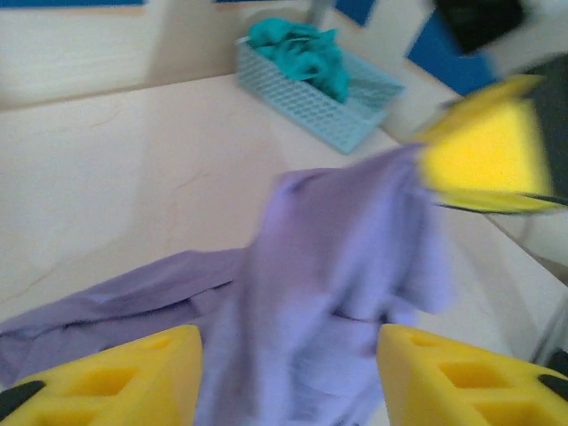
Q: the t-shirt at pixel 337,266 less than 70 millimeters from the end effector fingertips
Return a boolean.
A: true
